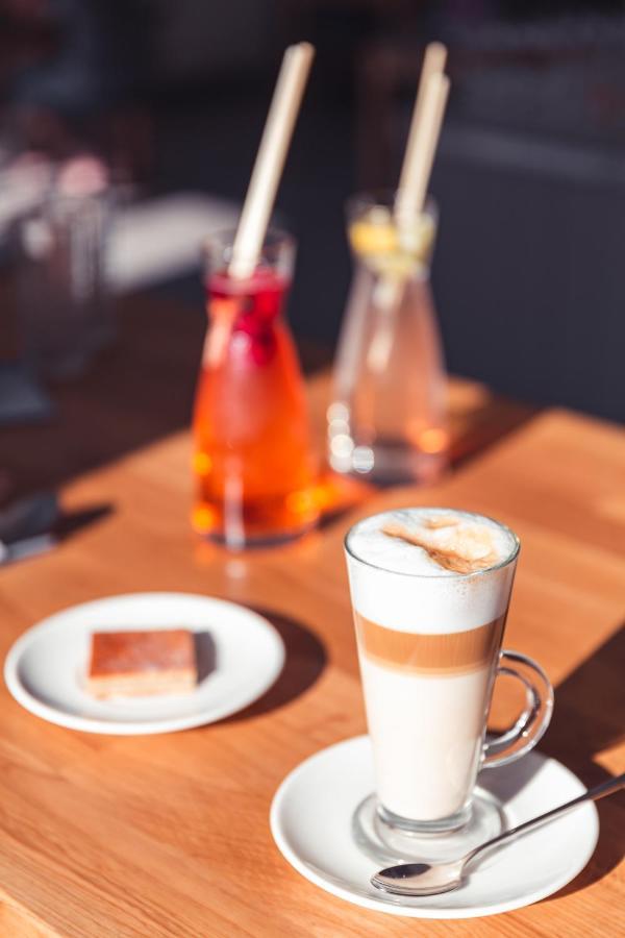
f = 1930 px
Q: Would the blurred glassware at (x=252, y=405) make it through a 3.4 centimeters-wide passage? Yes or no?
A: No.
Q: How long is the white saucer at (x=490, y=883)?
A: 15 centimeters end to end.
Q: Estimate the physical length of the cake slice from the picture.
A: Best guess, 5 centimeters.
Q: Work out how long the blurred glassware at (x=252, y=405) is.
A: around 19 centimeters
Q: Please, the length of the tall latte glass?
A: I make the tall latte glass about 14 centimeters.
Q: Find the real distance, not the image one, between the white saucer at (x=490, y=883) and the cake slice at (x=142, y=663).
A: They're about 23 centimeters apart.
